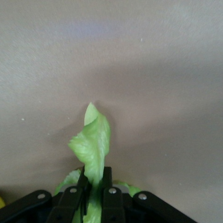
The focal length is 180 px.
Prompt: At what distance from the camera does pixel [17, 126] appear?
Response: 16.0 centimeters.

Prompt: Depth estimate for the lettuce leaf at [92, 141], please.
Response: 14.4 centimeters.

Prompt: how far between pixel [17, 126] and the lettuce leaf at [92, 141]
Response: 7.2 centimeters.

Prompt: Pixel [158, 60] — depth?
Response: 15.4 centimeters.

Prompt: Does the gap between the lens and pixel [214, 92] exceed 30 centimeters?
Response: No.

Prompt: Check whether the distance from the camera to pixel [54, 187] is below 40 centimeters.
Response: Yes.

